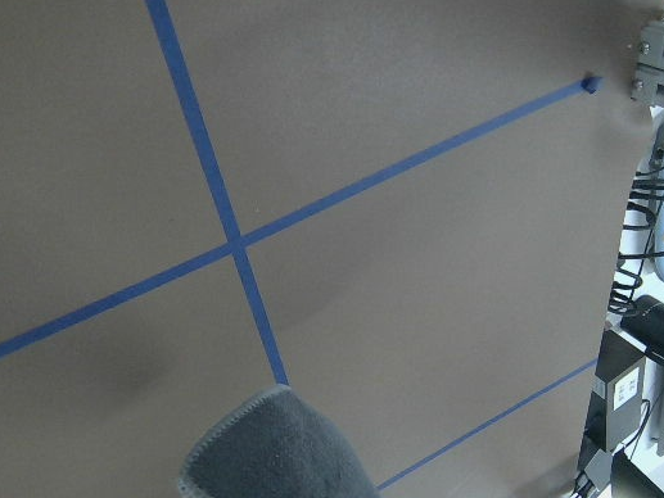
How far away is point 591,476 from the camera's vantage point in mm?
1099

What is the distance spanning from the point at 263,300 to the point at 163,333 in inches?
3.06

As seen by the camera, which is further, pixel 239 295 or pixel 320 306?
pixel 320 306

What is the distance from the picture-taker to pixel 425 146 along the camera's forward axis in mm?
455

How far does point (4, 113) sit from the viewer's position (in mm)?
301

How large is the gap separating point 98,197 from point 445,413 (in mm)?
459

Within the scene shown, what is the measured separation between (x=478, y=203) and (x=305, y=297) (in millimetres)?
170

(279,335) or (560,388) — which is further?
(560,388)

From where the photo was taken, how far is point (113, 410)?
42.7 cm

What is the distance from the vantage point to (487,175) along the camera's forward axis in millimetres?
503

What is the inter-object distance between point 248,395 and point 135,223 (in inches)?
7.61

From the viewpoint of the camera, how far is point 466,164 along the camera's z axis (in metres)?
0.486

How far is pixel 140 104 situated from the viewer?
0.334m

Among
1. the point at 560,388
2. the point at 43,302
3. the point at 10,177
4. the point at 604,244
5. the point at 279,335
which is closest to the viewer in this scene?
the point at 10,177

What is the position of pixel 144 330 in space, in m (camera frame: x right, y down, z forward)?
(-0.130, 0.057, 0.407)

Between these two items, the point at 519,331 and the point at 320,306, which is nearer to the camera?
the point at 320,306

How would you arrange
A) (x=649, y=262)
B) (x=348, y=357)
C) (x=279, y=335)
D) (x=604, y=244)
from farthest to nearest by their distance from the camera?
(x=649, y=262), (x=604, y=244), (x=348, y=357), (x=279, y=335)

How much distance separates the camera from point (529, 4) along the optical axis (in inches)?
17.28

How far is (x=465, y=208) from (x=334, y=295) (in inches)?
5.27

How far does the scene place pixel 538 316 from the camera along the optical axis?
2.142 feet

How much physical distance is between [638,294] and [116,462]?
2.704ft

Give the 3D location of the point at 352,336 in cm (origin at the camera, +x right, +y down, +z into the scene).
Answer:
(1.8, 7.7, 51.9)

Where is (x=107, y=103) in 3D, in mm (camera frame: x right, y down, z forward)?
(-123, -80, 324)
